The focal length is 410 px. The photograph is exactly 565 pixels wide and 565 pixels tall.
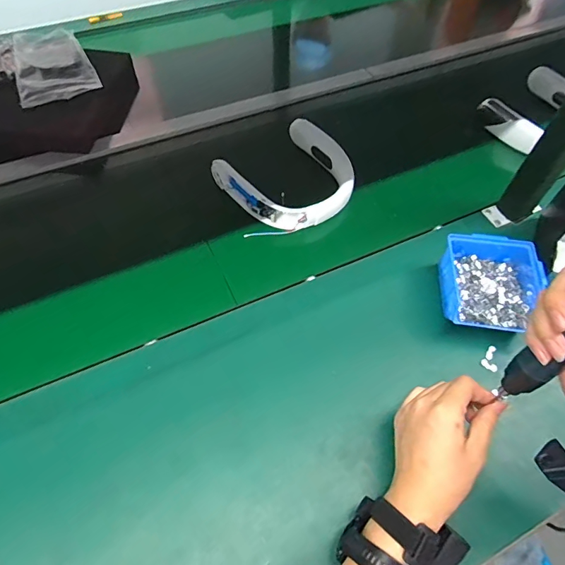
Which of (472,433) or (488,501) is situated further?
(488,501)

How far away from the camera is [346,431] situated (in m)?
0.508

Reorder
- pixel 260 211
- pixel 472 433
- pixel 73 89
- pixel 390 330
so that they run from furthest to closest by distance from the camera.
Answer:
pixel 73 89 → pixel 260 211 → pixel 390 330 → pixel 472 433

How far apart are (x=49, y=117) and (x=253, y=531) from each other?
0.789 metres

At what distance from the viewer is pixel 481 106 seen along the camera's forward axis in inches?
33.32

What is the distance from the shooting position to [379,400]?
20.90 inches

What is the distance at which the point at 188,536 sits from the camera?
44.2 centimetres

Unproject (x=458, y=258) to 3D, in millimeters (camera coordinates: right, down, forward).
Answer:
(268, -36, 630)

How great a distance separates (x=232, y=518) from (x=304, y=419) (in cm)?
13.5

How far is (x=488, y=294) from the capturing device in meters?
0.602

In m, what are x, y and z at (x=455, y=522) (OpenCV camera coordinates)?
(0.199, 0.275, 0.475)

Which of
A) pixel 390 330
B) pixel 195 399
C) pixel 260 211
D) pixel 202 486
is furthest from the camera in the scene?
pixel 260 211

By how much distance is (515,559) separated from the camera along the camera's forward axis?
0.569 metres

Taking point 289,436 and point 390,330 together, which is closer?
point 289,436

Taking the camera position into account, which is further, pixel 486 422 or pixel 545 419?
pixel 545 419

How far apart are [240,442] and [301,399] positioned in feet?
0.302

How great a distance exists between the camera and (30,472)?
1.634 ft

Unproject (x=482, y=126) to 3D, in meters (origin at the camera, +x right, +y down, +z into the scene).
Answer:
(0.417, -0.327, 0.860)

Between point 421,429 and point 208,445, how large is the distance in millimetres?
243

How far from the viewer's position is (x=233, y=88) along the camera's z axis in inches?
59.67

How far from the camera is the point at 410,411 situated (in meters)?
0.434

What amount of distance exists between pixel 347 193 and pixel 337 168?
2.55 inches

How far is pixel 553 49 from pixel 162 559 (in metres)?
1.100
